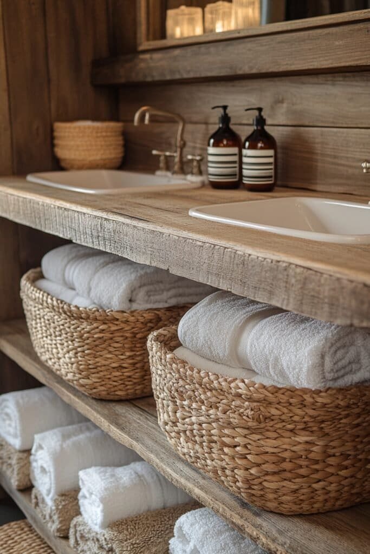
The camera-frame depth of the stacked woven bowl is 2.9 metres.
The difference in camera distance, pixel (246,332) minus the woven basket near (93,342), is -0.4 metres.
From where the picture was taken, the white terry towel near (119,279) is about 2.3 metres away.
